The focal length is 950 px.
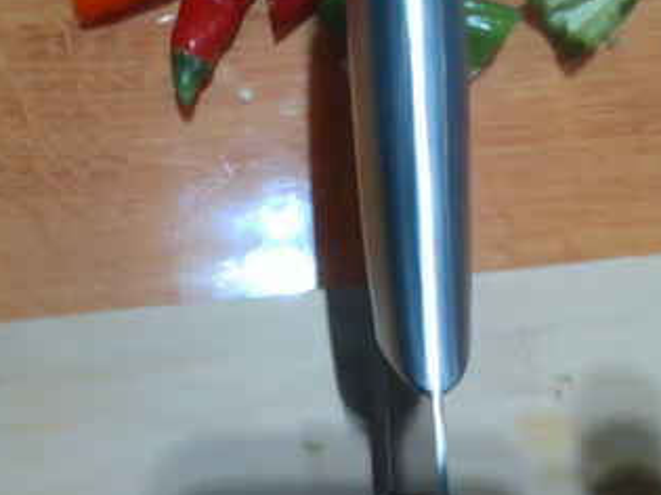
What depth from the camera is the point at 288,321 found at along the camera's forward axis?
0.878 feet

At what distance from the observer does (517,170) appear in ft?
0.97

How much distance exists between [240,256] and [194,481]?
6.8cm

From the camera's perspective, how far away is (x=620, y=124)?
30.0cm

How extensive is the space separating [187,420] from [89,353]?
34 millimetres

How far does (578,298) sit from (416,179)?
0.12 m

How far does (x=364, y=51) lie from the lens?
182mm

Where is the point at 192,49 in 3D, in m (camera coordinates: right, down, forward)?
(-0.040, -0.057, 0.277)

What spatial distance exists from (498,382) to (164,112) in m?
0.13

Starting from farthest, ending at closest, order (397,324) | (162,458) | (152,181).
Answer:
(152,181) → (162,458) → (397,324)

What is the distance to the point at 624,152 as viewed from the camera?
298 millimetres

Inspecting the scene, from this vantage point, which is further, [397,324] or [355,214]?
[355,214]

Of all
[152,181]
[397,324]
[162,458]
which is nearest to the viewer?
[397,324]

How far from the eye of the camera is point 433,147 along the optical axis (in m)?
0.18

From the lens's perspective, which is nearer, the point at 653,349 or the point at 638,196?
the point at 653,349

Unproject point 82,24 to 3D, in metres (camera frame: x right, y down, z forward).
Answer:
(-0.076, -0.068, 0.291)

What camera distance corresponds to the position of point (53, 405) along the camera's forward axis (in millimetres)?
258

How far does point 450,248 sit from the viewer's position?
17.8cm

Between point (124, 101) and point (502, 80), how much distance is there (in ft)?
0.38

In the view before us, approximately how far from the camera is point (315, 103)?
29.3cm

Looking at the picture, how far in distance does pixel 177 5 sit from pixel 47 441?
0.450ft

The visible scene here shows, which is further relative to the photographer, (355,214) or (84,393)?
(355,214)

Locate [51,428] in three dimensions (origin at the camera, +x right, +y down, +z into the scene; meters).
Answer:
(-0.078, 0.050, 0.257)
